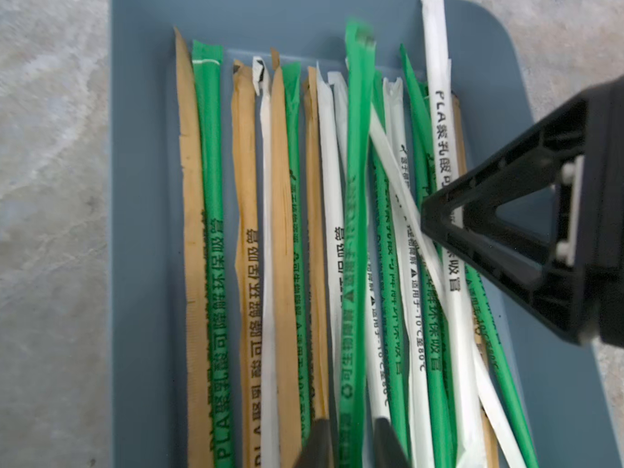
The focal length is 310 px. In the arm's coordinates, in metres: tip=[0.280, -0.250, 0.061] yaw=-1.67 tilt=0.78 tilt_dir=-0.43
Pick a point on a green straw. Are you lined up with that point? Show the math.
Green straw: pixel (205, 54)
Where the gripper would land, going straight down: (346, 422)
Offset right in the image ≈ -0.063 m
Offset up in the image ≈ 0.149 m
Image right, in the arm's axes = (cos(yaw), sin(yaw)) = (cos(-1.67), sin(-1.67)) = (-0.099, -0.995)
Image up, in the arm's axes = (-sin(yaw), cos(yaw)) = (0.995, -0.099)
Move = offset right * image right + offset up * image up = -0.063 * (-0.099, -0.995) + 0.149 * (0.995, -0.099) = (0.154, 0.048) m
New position = tip + move = (0.280, -0.250) + (0.154, 0.048) = (0.434, -0.202) m
Distance to move = sqrt(0.154^2 + 0.048^2) = 0.161 m
Lined up (within 0.02 m)? 0.161 >= 0.02, so no
